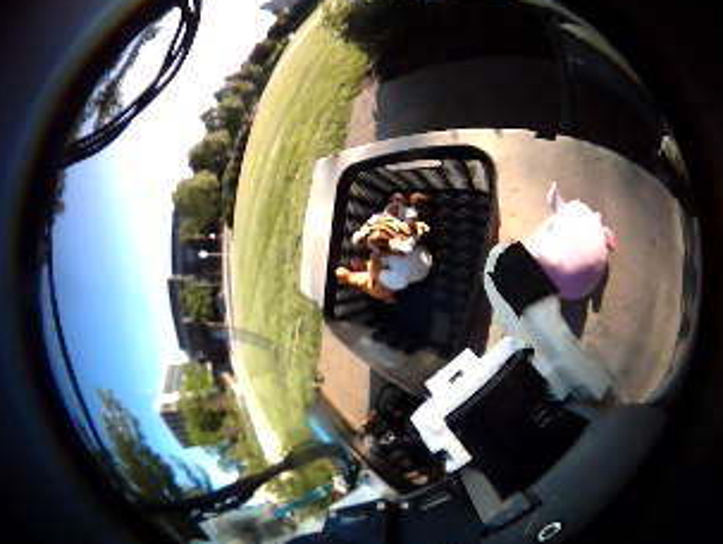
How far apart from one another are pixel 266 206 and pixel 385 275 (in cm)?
369.9

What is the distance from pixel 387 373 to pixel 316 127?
2.453 meters

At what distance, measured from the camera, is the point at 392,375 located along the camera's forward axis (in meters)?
0.280

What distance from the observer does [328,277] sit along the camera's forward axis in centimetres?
39.4

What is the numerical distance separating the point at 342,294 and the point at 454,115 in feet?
3.450

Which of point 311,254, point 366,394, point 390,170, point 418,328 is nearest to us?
point 390,170

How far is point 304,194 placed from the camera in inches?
75.83

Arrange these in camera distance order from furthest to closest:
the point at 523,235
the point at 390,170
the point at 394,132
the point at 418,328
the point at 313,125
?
the point at 313,125
the point at 394,132
the point at 418,328
the point at 390,170
the point at 523,235

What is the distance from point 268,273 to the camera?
3.126 meters

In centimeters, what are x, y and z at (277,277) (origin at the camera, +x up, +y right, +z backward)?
(-9.6, -131.5, -271.3)

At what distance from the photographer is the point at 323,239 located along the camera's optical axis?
65.8cm

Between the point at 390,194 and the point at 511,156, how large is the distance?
0.281m

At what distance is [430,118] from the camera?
0.778 metres

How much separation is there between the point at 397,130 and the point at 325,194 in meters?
0.784

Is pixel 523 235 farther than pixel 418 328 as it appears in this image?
No

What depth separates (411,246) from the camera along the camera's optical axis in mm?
280

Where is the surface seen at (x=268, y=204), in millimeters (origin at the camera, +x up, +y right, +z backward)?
(1277, -1766, -3082)

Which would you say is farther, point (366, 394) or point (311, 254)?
point (366, 394)

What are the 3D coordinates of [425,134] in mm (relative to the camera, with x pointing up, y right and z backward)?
(324, 149, -344)

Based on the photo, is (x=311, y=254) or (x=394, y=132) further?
(x=394, y=132)

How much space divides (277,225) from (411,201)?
9.093 feet

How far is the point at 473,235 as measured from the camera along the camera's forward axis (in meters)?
0.290

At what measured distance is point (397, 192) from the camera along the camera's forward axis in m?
0.406
